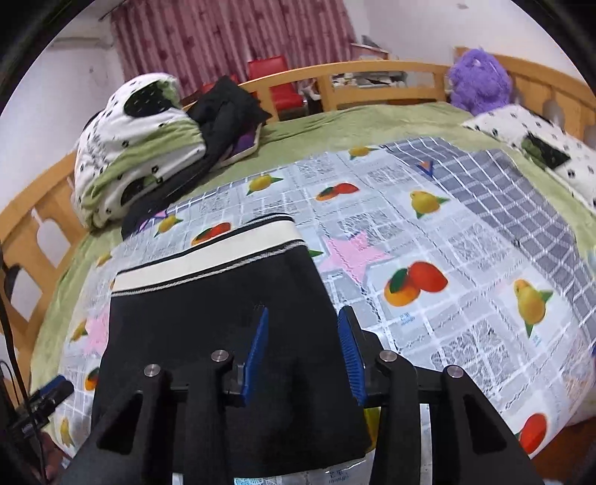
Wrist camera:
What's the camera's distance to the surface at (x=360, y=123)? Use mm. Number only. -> 736
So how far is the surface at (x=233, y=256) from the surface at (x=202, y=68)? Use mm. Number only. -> 2382
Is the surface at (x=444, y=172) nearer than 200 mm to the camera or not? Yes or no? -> no
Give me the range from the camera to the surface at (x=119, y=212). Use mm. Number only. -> 592
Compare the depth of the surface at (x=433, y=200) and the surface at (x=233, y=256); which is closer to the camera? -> surface at (x=233, y=256)
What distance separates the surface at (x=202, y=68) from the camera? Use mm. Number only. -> 1524
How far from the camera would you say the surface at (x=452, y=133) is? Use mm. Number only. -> 581
